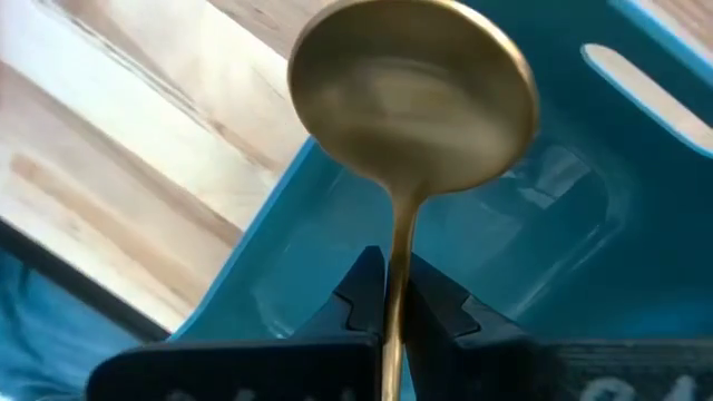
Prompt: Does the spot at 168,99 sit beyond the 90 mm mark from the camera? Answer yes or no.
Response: yes

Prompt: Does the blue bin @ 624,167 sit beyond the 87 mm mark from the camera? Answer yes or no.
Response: yes

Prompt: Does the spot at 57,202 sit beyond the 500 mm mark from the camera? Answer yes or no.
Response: no

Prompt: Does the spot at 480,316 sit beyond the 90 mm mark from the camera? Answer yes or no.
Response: no

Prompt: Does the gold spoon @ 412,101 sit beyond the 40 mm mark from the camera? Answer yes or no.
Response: yes

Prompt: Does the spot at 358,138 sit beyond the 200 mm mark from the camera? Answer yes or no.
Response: no

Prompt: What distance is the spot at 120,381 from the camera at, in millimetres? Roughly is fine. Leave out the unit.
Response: 34

